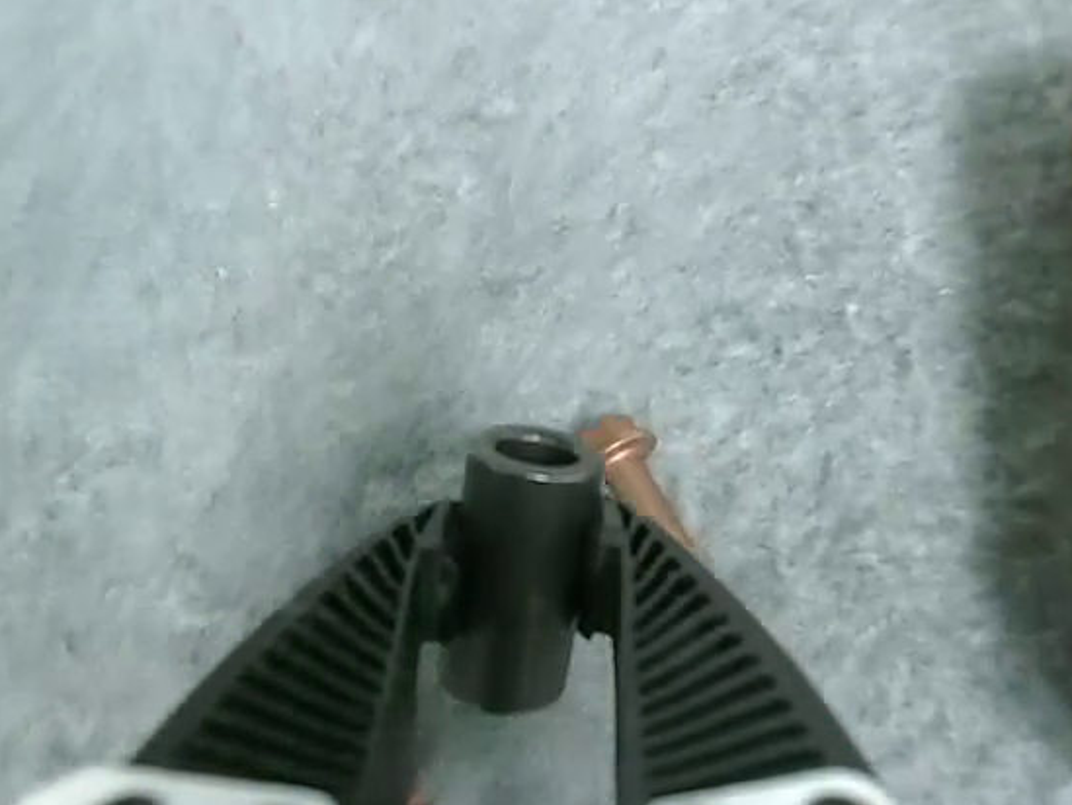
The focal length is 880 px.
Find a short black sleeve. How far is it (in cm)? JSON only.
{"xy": [514, 624], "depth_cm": 11.1}
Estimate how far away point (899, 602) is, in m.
0.180
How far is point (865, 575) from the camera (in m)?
0.184
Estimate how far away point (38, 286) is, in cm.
30.7
